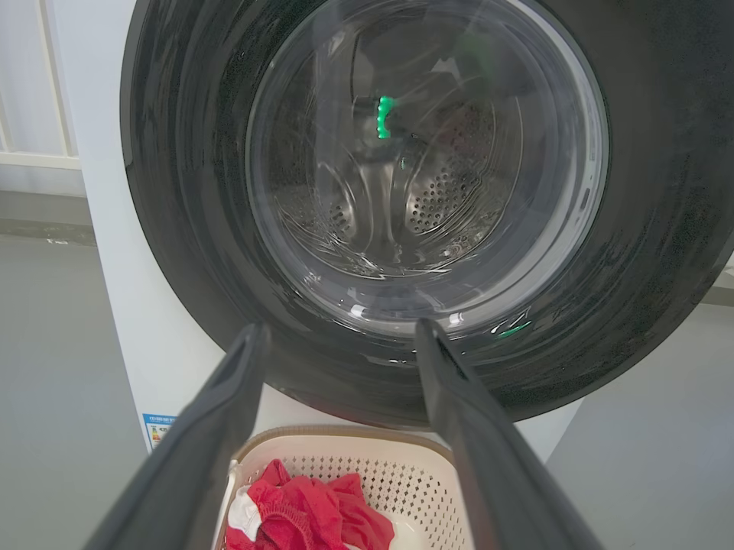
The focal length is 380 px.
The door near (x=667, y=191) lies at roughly 31 cm from the camera.
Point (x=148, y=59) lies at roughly 26 cm from the camera.
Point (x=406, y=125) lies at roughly 35 cm from the camera.
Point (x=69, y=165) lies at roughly 103 cm from the camera.
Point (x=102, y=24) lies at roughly 26 cm from the camera.
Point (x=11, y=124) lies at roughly 96 cm from the camera.
